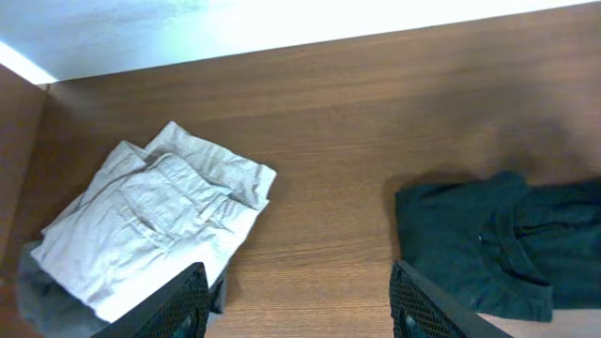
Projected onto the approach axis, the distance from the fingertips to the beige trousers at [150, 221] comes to 28.2 centimeters.
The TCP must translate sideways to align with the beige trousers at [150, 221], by 21.3 centimeters left.
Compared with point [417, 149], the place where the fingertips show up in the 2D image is lower.
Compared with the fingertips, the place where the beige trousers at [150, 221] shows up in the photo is higher.
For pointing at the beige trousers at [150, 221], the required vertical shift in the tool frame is down.
